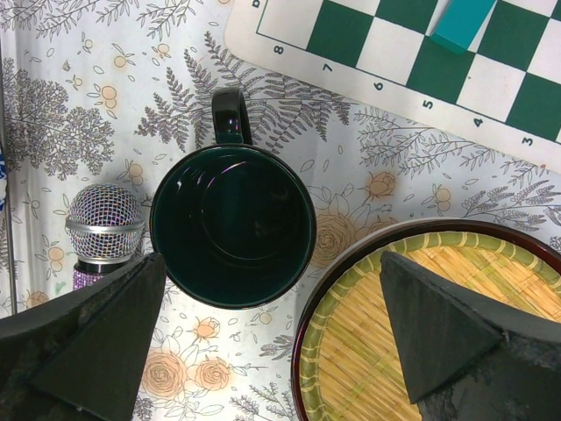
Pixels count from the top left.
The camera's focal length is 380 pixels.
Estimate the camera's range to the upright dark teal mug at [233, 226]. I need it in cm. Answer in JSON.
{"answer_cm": 28.0}
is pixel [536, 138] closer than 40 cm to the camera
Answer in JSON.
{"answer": true}
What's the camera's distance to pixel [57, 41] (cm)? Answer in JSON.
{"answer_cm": 27.6}
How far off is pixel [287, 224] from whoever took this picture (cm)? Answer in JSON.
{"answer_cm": 27.7}
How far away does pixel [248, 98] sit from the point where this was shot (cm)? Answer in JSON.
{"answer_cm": 27.5}
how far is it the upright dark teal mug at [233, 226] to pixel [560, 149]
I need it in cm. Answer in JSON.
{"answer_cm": 23.8}
